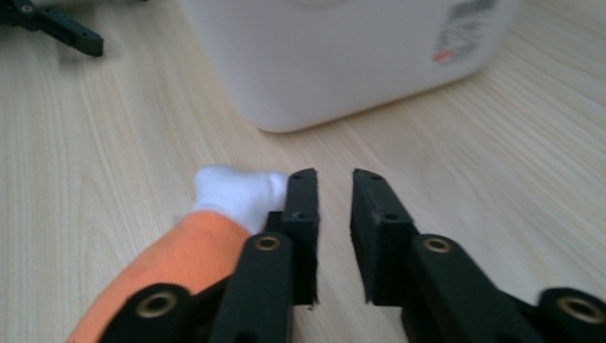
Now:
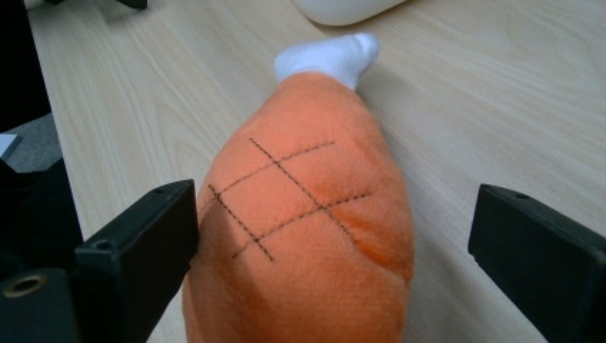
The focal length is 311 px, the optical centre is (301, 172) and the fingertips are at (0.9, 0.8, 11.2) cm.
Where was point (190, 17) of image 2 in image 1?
[141, 78]
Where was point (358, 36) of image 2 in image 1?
[273, 176]
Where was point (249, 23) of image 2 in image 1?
[194, 101]
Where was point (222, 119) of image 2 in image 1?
[141, 211]
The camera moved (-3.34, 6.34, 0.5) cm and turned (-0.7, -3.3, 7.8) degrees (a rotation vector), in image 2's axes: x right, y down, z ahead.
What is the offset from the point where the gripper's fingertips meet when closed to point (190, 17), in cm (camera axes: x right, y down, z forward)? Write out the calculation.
Same point in image 1: (141, 78)
Lens distortion: small
With the camera's turn undone = (141, 78) rotated by (0.7, 3.3, -7.8) degrees = (151, 97)
Disparity in y = 97 - 17 = 80 px
Pixels from centre = 97 - 172 = -75 px
Depth = (focal length * move down - pixels from centre * move ahead) / disparity = (311 * 6.34 - (-75) * 0.5) / 80 = (1971.74 - (-37.5)) / 80 = 2009.24 / 80 = 25.1 cm
Right of the camera = (x - centre x) * depth / focal length = (190 - 301) * 25.1 / 311 = -9.0 cm
Down from the camera = (y - centre y) * depth / focal length = (17 - 172) * 25.1 / 311 = -12.5 cm
Offset = (right, down, depth) - fingertips = (-9.0, -12.5, 25.1) - (0.9, 0.8, 11.2) = (-9.9, -13.3, 13.9) cm
Would closing now pinch that exact spot? no
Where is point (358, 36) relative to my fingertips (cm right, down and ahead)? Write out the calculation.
Same point in image 1: (273, 176)
Lens distortion: small
With the camera's turn undone = (273, 176) rotated by (0.7, 3.3, -7.8) degrees = (291, 175)
Disparity in y = 175 - 36 = 139 px
Pixels from centre = 175 - 172 = 3 px
Depth = (focal length * move down - pixels from centre * move ahead) / disparity = (311 * 6.34 - 3 * 0.5) / 139 = (1971.74 - 1.5) / 139 = 1970.24 / 139 = 14.2 cm
Right of the camera = (x - centre x) * depth / focal length = (358 - 301) * 14.2 / 311 = 2.6 cm
Down from the camera = (y - centre y) * depth / focal length = (36 - 172) * 14.2 / 311 = -6.2 cm
Offset = (right, down, depth) - fingertips = (2.6, -6.2, 14.2) - (0.9, 0.8, 11.2) = (1.7, -7.0, 3.0) cm
Would closing now pinch that exact spot? no
